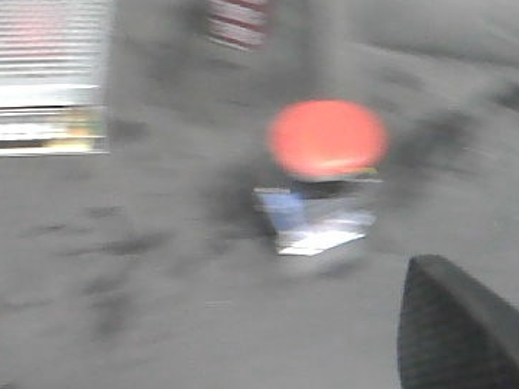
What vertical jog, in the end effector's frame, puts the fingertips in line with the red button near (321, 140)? Down 0.046 m
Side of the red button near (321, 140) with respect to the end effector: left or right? Right
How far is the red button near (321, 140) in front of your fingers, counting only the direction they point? 0.180 m
